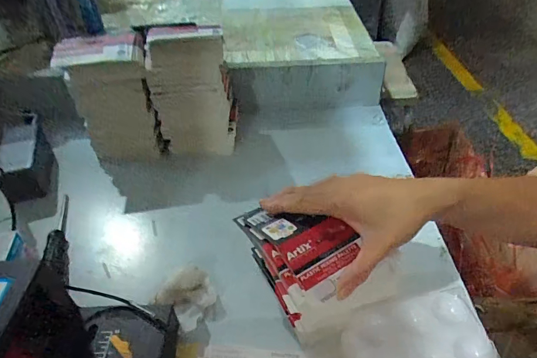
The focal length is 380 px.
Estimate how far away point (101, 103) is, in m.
0.54
